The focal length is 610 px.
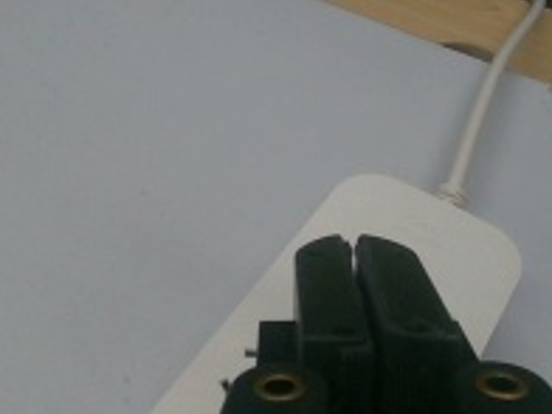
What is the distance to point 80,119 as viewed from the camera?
0.27 m

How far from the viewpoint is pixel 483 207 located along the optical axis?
0.24m

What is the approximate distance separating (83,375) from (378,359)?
0.15 metres

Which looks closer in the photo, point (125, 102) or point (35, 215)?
point (35, 215)

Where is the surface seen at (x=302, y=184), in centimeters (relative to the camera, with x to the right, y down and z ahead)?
(1.1, -0.9, 24.9)

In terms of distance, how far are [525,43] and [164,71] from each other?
187 mm

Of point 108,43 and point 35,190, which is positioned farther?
point 108,43

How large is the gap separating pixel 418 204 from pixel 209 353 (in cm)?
8.5

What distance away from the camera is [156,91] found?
283 millimetres

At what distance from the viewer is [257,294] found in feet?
0.59

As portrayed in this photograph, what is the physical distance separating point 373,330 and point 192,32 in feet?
0.86

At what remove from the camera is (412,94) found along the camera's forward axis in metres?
0.28

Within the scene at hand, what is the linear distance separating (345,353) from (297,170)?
0.602 feet

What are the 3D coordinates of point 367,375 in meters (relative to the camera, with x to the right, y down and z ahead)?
(0.011, 0.021, 0.073)

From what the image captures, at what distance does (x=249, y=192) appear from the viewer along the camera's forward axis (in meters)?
0.25

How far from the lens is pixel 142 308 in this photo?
0.21 m

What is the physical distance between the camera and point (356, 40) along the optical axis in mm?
310

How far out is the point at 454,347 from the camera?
7.4cm

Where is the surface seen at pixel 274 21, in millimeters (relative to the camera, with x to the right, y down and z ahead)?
(-1, -94, 319)

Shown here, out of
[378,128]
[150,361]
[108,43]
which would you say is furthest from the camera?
[108,43]

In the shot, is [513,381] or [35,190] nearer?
[513,381]

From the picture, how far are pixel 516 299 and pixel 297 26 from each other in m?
0.18

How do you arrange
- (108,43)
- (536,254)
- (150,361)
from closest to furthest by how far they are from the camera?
(150,361) < (536,254) < (108,43)
